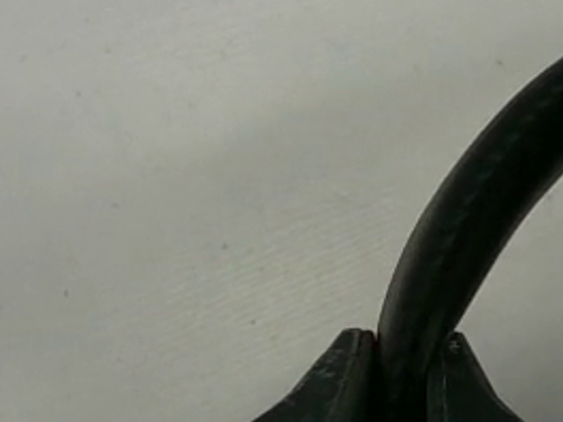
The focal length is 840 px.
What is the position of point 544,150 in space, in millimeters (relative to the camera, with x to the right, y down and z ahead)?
(41, -10, 127)

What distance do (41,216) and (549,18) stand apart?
233 mm

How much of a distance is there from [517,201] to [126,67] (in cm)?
24.9

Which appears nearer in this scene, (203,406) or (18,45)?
(203,406)

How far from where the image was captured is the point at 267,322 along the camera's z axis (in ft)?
1.064

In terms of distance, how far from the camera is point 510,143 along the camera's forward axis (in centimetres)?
12.7

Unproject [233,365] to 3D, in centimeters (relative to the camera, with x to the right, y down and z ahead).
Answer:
(-1.7, 5.8, 31.9)

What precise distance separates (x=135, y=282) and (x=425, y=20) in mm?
166

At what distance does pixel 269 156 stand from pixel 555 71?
0.216 metres

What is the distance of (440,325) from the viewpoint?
0.123 meters

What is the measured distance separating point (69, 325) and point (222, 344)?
0.181 ft

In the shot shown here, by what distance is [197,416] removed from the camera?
1.026 feet

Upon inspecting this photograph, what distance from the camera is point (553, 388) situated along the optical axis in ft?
1.065

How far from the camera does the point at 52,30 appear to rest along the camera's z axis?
0.350m

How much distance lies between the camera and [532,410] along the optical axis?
322 mm

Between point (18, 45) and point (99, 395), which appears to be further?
point (18, 45)

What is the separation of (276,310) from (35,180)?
0.102 m

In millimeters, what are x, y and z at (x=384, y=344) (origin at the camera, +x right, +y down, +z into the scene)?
(16, 20, 124)

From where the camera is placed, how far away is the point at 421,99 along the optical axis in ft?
1.167

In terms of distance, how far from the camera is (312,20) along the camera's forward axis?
0.362 m

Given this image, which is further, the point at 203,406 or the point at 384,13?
the point at 384,13
